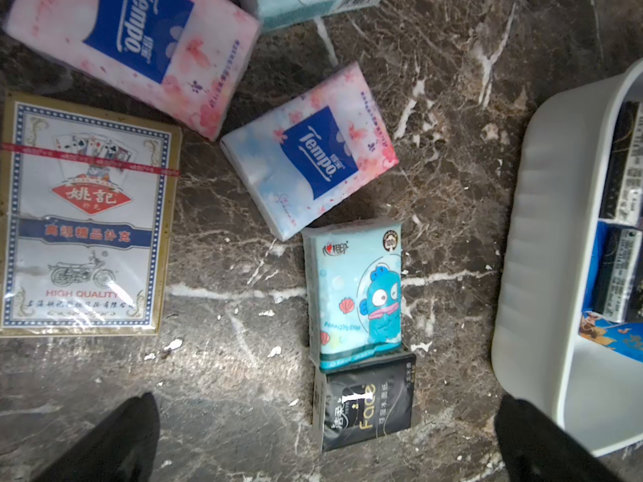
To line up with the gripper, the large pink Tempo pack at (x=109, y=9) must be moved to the right in this image.
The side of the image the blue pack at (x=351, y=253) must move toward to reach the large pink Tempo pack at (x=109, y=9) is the left.
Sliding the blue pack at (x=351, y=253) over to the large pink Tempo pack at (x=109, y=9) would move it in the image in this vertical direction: up.
